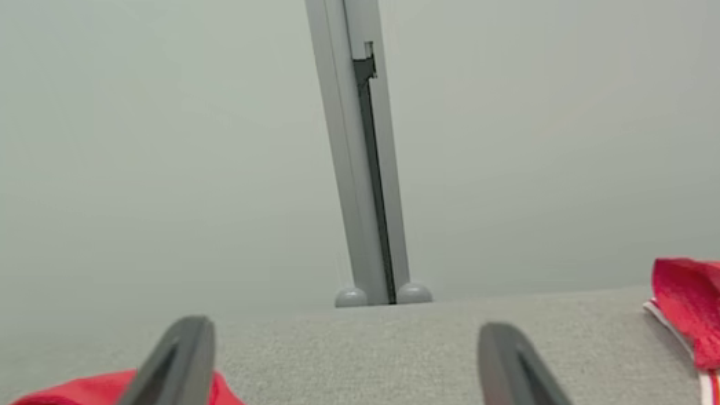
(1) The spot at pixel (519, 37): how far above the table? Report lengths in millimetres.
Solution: 114 millimetres
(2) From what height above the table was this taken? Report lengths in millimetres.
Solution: 199 millimetres
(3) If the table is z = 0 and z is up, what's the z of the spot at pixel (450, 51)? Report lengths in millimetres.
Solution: 110 millimetres
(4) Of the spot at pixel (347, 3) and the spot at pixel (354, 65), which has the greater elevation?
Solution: The spot at pixel (347, 3)
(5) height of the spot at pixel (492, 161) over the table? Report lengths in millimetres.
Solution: 0 millimetres
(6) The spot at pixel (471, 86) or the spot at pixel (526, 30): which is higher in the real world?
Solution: The spot at pixel (526, 30)
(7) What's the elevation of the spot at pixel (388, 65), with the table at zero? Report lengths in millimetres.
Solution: 104 millimetres
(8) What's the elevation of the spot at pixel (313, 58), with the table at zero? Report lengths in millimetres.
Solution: 119 millimetres
